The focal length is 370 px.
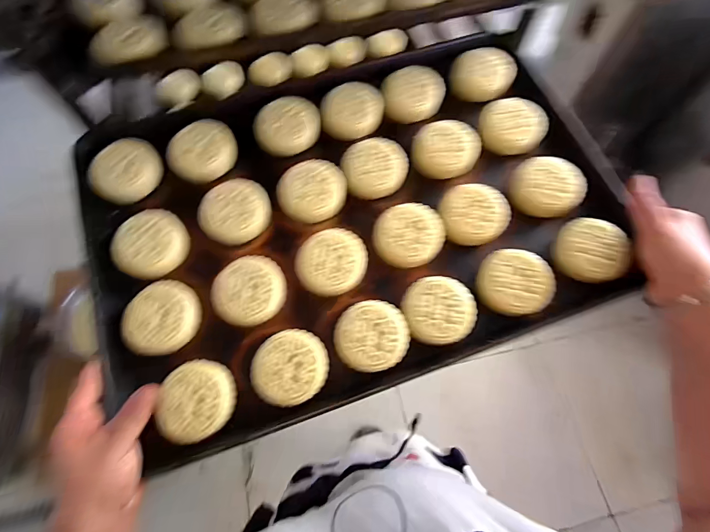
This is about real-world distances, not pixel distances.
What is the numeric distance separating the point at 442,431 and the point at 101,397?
134.7cm

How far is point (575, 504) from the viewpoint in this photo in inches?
51.97

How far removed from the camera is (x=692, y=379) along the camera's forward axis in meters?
0.348

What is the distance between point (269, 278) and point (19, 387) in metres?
0.908

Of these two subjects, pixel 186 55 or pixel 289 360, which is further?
pixel 186 55

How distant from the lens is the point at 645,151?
1.729 m

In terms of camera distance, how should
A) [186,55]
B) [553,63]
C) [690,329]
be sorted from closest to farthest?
1. [690,329]
2. [186,55]
3. [553,63]

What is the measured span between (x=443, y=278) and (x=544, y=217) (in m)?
0.149

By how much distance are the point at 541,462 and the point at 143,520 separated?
55.27 inches

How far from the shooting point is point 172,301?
0.391 meters

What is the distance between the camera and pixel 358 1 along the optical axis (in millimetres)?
455

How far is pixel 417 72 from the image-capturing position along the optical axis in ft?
1.613

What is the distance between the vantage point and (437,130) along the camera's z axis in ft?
1.534

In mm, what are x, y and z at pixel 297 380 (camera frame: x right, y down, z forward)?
(-57, 114, 366)

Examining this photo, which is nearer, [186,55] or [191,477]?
[186,55]

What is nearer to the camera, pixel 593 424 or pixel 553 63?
pixel 593 424

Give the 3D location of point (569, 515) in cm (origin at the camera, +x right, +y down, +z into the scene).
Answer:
(76.4, 89.1, 132.4)

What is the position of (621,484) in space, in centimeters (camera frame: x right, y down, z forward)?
(90.6, 74.1, 126.1)

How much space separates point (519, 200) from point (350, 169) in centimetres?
20.8

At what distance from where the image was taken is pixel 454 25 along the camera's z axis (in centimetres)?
64.3

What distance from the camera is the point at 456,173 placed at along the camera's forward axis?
18.15 inches

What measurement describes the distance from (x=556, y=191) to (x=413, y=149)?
177mm

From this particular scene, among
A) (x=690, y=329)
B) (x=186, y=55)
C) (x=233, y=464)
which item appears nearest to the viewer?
(x=690, y=329)
